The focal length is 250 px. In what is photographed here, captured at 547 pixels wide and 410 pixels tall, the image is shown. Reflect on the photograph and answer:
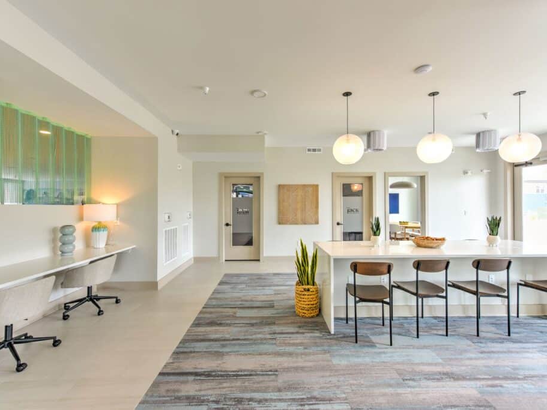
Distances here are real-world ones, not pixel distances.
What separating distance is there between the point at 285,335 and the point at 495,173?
21.2 feet

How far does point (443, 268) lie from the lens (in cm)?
249

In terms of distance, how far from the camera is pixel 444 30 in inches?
77.5

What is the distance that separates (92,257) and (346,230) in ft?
16.3

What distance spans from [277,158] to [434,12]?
4306 millimetres

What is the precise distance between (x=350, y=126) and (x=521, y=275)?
314 cm

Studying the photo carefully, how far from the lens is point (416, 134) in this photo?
4977mm

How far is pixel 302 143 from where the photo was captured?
5.72m

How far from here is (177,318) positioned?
10.1ft

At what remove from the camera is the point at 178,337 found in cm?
263

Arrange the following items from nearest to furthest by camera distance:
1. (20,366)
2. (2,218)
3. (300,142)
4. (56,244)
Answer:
1. (20,366)
2. (2,218)
3. (56,244)
4. (300,142)

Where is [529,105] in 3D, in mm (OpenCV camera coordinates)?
(3628, -1409, 3464)

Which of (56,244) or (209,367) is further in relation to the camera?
(56,244)

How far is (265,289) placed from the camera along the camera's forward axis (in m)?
4.11

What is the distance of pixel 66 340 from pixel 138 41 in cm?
296

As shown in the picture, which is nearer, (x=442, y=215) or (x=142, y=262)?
(x=142, y=262)

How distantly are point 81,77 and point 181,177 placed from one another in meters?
2.95

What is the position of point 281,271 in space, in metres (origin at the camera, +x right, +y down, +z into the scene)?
(0.18, 1.37, 5.19)

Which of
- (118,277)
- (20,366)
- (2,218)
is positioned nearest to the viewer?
(20,366)

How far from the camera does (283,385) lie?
1.90 meters

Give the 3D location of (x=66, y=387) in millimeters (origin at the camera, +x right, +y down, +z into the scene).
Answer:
(-1565, 1381, 1921)

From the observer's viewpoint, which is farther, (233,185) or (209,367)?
(233,185)

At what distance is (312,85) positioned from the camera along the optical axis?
2904 mm
